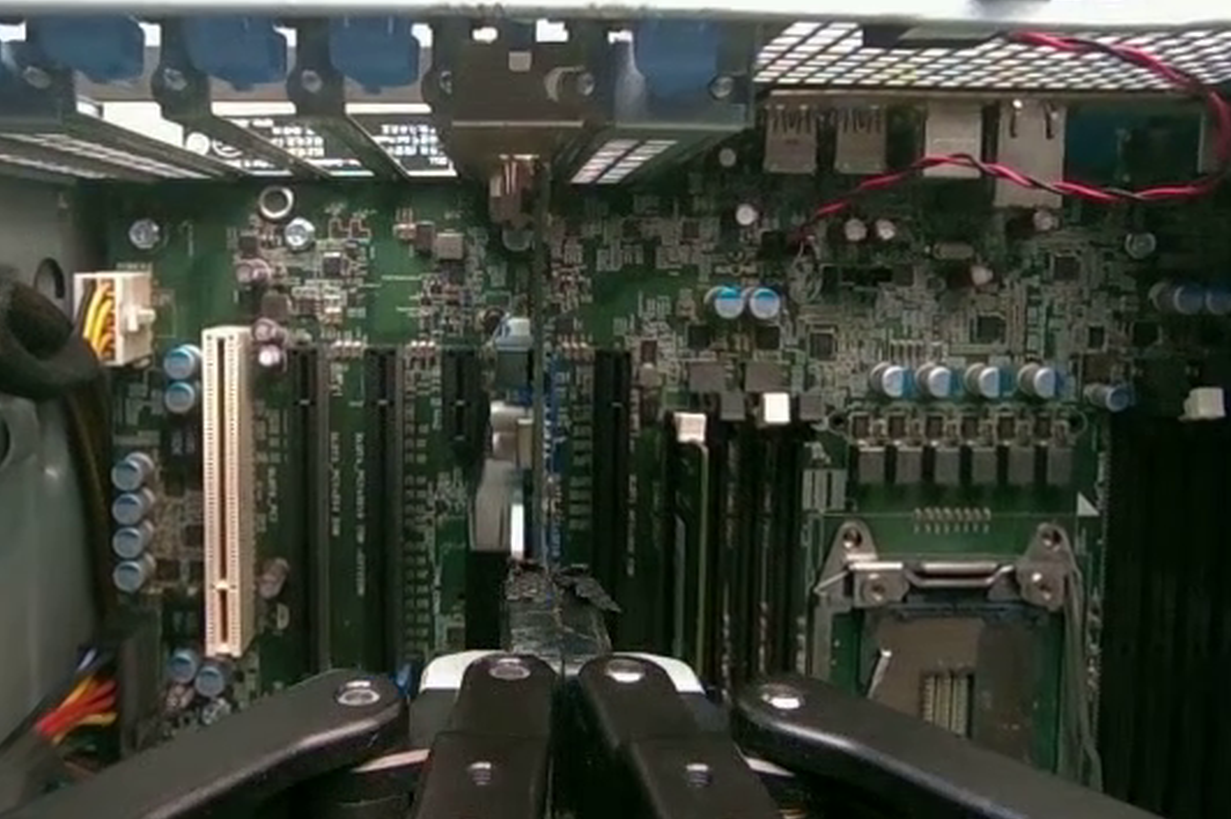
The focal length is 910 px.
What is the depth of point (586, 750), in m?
0.102
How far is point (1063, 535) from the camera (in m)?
0.251
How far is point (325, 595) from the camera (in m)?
0.249
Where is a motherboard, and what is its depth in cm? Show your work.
Position in the image: (804, 443)
Endpoints: (113, 390), (1109, 443)
Size in the image = sqrt((1109 - 113)^2 + (443 - 390)^2) = 997 px
Real size: about 27.5 cm
Depth = focal length * real size / size in the image = 910 * 27.5 / 997 = 25.1 cm
